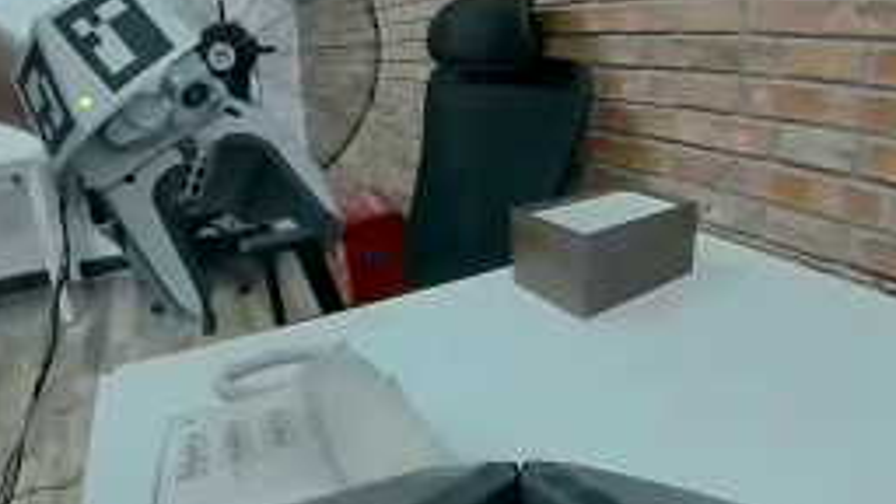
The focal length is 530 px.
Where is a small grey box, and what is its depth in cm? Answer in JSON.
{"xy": [603, 257], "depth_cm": 56.9}
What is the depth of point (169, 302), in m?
0.24
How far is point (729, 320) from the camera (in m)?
0.56
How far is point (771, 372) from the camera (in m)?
0.46
